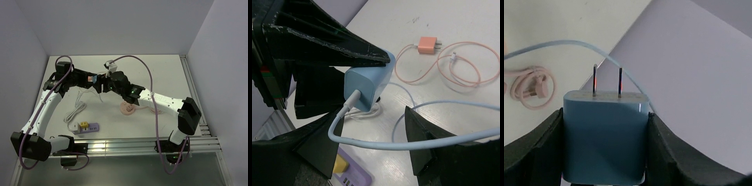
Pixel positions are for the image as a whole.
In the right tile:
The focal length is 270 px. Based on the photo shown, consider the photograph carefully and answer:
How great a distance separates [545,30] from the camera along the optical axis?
498 mm

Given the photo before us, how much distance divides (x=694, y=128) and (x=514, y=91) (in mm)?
535

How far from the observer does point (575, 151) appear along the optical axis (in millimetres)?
128

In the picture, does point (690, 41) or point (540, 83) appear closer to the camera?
point (540, 83)

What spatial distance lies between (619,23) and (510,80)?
359 millimetres

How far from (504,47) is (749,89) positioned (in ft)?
2.321

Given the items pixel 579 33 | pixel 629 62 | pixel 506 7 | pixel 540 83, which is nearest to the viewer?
pixel 506 7

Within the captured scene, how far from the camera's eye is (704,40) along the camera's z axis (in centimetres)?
87.9

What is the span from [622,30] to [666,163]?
0.760 metres

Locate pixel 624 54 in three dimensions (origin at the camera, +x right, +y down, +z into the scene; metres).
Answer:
(-0.012, -0.127, 0.909)

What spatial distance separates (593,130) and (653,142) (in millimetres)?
30

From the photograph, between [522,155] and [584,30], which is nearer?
[522,155]

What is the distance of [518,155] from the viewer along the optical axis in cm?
8.4

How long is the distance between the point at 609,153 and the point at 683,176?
0.069 metres

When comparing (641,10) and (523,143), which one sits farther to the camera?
(641,10)

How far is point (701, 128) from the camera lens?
2.736 ft

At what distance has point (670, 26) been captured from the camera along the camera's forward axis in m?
0.903

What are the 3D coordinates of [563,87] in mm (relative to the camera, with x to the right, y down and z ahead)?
(-174, -14, 726)

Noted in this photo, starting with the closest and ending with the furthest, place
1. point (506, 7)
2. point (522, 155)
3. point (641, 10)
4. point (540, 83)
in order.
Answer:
point (522, 155)
point (506, 7)
point (540, 83)
point (641, 10)

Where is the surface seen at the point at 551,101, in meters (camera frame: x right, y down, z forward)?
(-0.201, 0.022, 0.702)

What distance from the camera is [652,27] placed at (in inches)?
35.86

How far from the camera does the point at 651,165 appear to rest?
11.7cm

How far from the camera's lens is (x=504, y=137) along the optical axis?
0.632 meters
